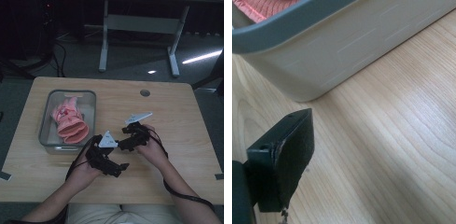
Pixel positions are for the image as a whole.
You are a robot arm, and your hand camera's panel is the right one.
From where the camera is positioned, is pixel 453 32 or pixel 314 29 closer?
pixel 314 29

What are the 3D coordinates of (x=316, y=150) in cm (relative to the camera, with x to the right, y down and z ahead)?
(-2.2, 3.2, 17.3)

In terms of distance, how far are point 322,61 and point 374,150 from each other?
8.2cm

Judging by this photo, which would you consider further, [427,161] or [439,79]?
[439,79]

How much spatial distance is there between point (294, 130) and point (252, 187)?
0.075 ft

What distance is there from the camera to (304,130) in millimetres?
88

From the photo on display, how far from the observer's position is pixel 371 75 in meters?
0.195

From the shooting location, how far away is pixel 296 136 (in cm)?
8.0

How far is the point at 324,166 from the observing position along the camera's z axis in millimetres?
164

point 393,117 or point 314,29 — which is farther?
point 393,117

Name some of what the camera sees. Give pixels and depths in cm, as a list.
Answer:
- bin [327,51]: 15.9 cm

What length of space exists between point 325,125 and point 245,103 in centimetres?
9.6

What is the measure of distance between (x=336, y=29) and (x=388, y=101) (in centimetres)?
7.2

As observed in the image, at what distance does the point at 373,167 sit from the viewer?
0.152 meters

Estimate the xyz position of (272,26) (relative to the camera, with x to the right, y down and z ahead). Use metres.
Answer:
(-0.041, -0.050, 0.124)

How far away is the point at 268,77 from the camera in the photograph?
6.68 inches

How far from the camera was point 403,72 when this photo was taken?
18.7 centimetres

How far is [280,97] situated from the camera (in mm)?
213
